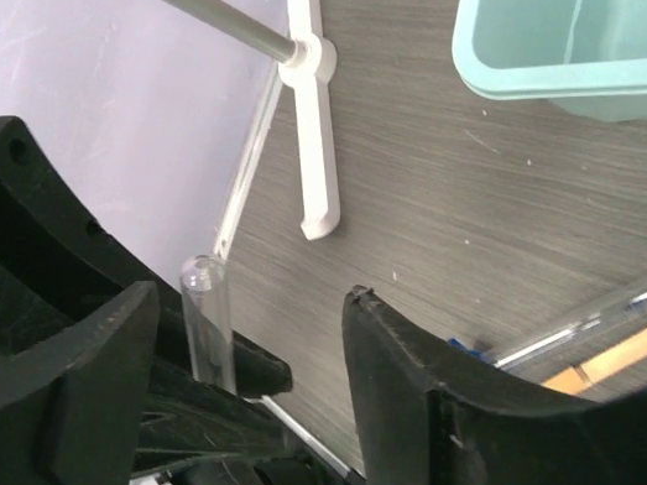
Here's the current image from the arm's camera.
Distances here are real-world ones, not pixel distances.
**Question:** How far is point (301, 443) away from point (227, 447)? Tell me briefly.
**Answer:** The distance from point (301, 443) to point (227, 447) is 36.6 cm.

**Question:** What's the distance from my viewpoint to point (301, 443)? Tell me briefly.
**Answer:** The distance between the lens and point (301, 443) is 50.5 cm.

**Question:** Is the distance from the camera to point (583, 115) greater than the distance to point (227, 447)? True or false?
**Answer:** true

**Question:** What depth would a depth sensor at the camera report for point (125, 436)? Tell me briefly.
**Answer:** The range from the camera to point (125, 436) is 11.1 cm.

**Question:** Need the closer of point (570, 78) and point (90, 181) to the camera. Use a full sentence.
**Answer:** In this photo, of point (570, 78) and point (90, 181), the one closer to the camera is point (570, 78).

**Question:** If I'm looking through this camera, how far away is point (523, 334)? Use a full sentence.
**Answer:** From the look of it, point (523, 334) is 39.1 cm from the camera.

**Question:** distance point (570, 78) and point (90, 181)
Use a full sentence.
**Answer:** Taking depth into account, point (570, 78) and point (90, 181) are 47.9 cm apart.

